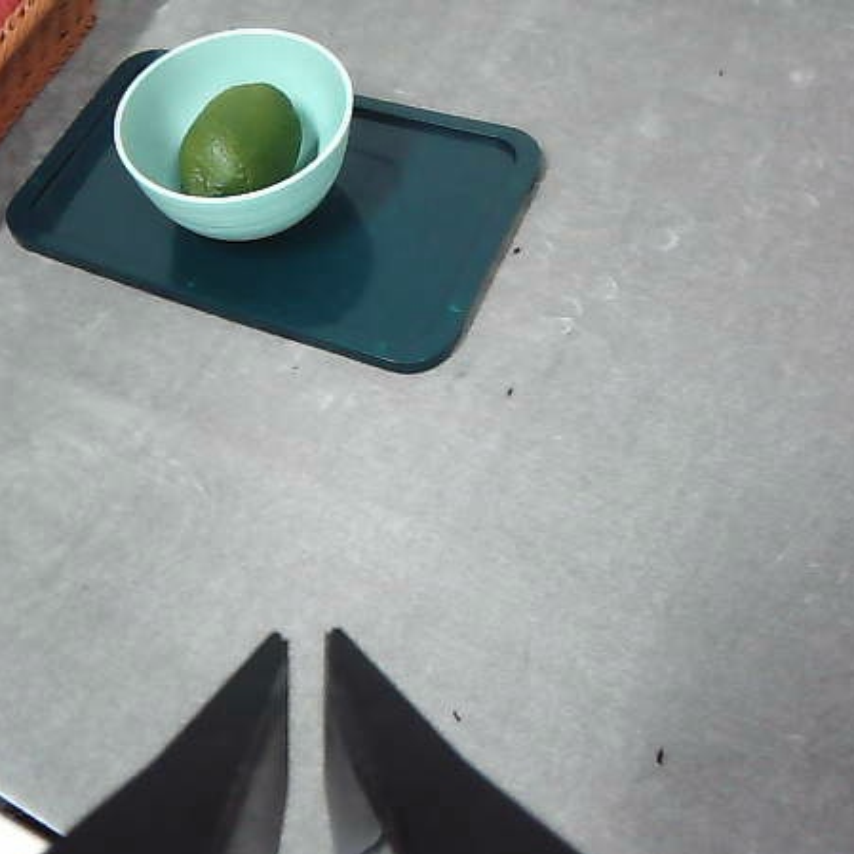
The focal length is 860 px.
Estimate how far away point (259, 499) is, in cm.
39.0
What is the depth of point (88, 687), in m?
0.358
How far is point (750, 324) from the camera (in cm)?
40.0
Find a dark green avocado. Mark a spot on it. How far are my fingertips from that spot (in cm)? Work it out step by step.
Where the fingertips would meet: at (309, 660), depth ≈ 12.3 cm
Dark green avocado: at (240, 139), depth ≈ 41.0 cm
Ahead = object depth - fingertip depth = 41.0 - 12.3 = 28.7 cm
Right of the fingertips ≈ -3.0 cm
Down from the fingertips ≈ -18.0 cm
Distance = √(ahead² + right² + down²) = √(28.7² + (-3.0)² + (-18.0)²) = 34.0 cm
